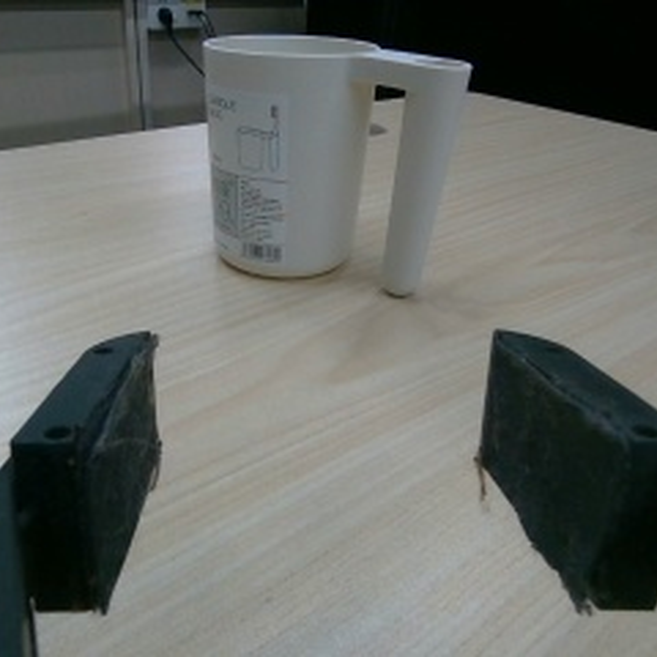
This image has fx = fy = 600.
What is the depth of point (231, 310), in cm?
25.3
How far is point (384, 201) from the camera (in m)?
0.376
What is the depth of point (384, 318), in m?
0.252
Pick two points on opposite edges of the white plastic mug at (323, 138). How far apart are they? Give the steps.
Physical span ≈ 11.3 cm
Endpoints: (303, 277), (339, 38)
Apparent span = √((339 - 303)² + (277 - 38)²) = 242 px
